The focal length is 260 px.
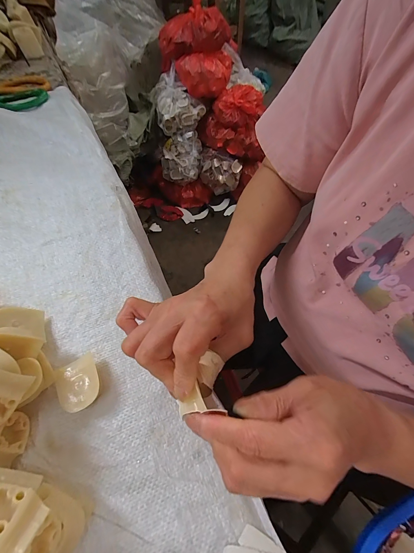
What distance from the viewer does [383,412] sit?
18.3 cm

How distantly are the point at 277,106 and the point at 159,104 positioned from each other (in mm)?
1017

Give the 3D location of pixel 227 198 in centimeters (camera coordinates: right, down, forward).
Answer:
(10.4, -39.0, 132.3)

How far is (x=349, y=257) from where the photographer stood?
0.739 feet

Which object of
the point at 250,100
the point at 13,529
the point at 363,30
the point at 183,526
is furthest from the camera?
the point at 250,100

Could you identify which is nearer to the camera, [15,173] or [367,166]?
[367,166]

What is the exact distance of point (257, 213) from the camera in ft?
0.935

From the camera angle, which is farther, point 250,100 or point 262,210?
point 250,100

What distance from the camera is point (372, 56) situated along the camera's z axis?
0.188m

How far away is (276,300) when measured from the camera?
1.158 feet

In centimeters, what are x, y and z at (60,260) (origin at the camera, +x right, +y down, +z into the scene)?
(-18.0, -1.9, 32.3)

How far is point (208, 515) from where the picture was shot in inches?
8.30

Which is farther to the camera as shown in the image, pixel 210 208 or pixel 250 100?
pixel 210 208

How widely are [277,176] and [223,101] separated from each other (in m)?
0.951

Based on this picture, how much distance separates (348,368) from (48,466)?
11.27 inches

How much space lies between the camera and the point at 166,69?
1.123 m

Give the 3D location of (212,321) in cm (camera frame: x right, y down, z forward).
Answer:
(0.4, 3.0, 17.9)

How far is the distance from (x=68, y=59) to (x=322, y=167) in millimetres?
1001

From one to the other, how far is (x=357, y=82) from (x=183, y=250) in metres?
1.018

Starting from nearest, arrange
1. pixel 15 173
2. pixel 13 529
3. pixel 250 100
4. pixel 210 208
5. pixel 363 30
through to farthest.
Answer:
pixel 13 529, pixel 363 30, pixel 15 173, pixel 250 100, pixel 210 208

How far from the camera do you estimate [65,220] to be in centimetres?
34.9

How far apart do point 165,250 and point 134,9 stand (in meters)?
0.990

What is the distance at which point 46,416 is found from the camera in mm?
244
